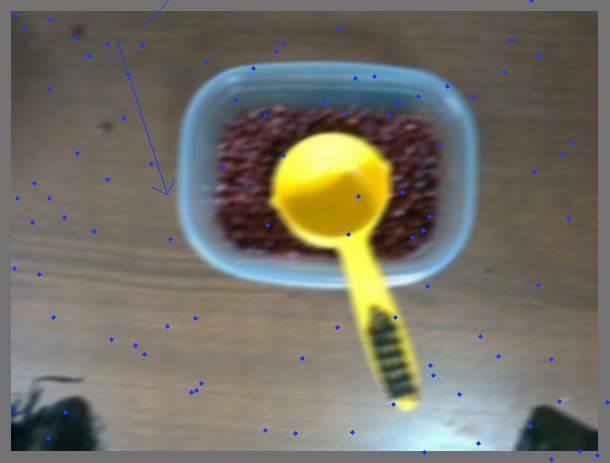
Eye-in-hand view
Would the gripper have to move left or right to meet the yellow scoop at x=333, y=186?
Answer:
right
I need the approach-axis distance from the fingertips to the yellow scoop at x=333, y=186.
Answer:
18.2 cm
